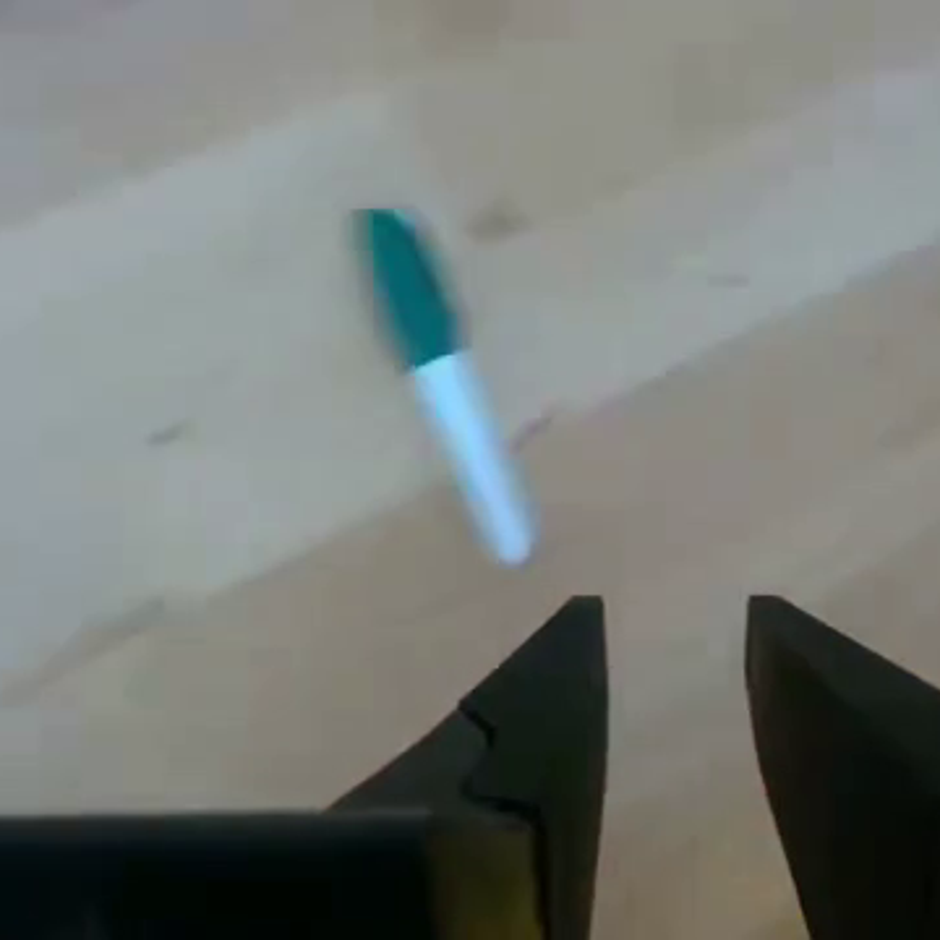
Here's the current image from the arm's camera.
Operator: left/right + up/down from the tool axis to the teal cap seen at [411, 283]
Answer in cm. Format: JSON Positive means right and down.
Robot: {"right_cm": -5.6, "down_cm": -2.9}
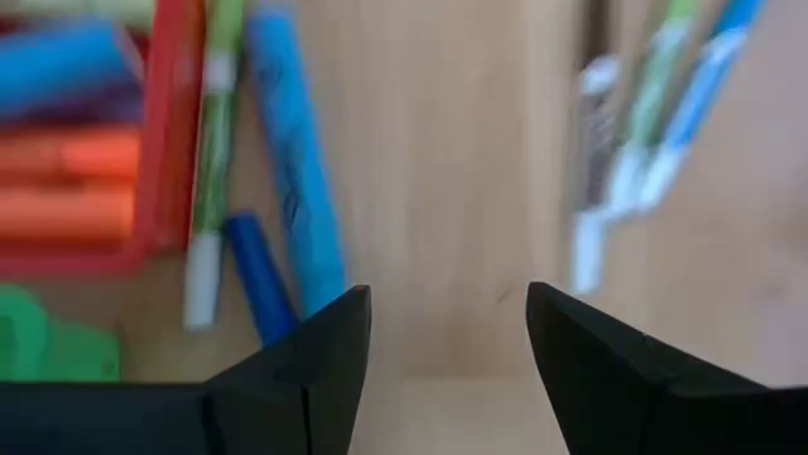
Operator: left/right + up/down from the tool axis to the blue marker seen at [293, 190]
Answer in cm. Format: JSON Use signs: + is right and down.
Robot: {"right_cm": -4.6, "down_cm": -2.2}
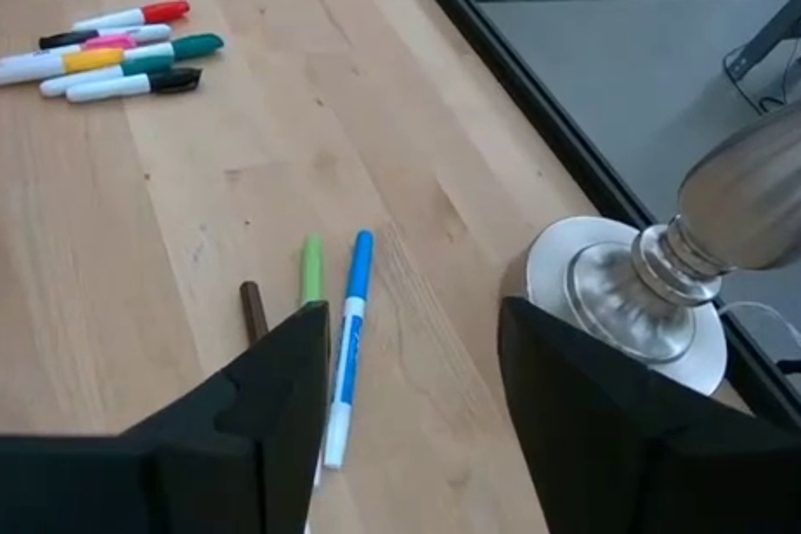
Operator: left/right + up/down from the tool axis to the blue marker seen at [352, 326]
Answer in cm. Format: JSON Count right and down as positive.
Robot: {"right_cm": -1.3, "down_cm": 10.0}
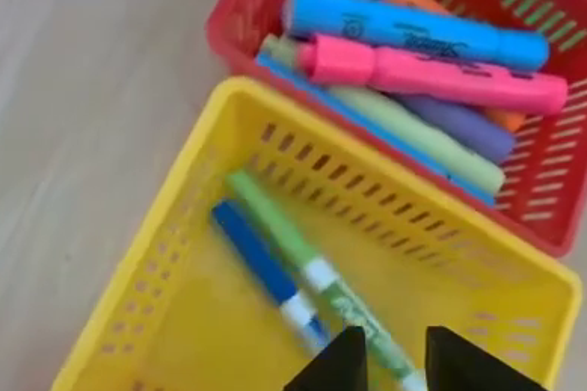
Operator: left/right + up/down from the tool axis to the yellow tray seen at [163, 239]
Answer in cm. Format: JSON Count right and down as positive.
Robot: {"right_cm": -6.6, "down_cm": -1.0}
